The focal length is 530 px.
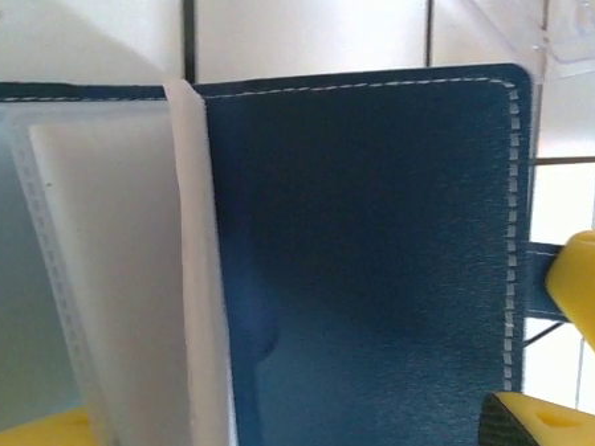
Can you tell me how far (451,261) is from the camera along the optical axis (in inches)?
3.99

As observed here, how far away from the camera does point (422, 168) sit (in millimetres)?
100

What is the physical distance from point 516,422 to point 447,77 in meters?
0.060

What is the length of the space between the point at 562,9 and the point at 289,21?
0.619 ft

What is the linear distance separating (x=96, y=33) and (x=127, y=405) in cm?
7.6

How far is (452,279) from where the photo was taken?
102 mm

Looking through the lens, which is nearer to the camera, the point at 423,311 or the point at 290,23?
the point at 423,311

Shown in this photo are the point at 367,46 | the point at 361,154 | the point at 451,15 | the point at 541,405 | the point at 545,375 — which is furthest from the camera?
the point at 545,375

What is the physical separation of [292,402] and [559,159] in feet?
0.762

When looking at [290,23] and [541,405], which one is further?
[290,23]

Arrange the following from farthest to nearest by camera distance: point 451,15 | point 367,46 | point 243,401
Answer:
point 451,15 > point 367,46 > point 243,401

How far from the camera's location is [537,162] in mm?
266

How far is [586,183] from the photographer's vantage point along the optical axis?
0.318 meters

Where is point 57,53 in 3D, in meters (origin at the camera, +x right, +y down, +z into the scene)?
(-0.048, -0.034, 0.107)

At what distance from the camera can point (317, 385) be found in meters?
0.119

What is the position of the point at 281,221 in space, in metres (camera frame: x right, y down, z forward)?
(-0.003, 0.000, 0.113)

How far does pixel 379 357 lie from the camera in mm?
111

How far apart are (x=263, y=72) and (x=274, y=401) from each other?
0.085 meters

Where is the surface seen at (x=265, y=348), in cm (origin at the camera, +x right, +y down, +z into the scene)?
(-0.7, 2.9, 12.2)

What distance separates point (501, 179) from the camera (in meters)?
0.095

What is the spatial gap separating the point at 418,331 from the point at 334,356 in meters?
0.020

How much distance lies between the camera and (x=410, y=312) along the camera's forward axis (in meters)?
0.106
